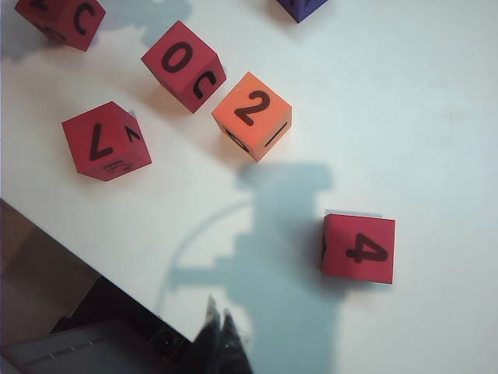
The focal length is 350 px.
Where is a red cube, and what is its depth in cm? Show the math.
Pixel: (359, 243)
Opposite edges: (323, 245), (393, 251)
Apparent span = √((393 − 323)² + (251 − 245)²) = 70 px
Real span ≈ 5.3 cm
Distance = focal length × real span / apparent span = 350 × 5.3 / 70 = 26.5 cm
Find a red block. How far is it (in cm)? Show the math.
Pixel: (104, 138)
Opposite edges: (72, 155), (139, 129)
Apparent span = √((139 − 72)² + (155 − 129)²) = 72 px
Real span ≈ 6.7 cm
Distance = focal length × real span / apparent span = 350 × 6.7 / 72 = 32.6 cm
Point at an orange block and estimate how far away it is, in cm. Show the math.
Pixel: (253, 114)
Opposite edges: (233, 139), (274, 92)
Apparent span = √((274 − 233)² + (139 − 92)²) = 62 px
Real span ≈ 5.4 cm
Distance = focal length × real span / apparent span = 350 × 5.4 / 62 = 30.5 cm
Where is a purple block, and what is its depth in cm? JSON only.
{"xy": [298, 15], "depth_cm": 35.3}
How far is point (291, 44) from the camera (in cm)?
36.4
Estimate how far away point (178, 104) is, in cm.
36.6
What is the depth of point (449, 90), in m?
0.342
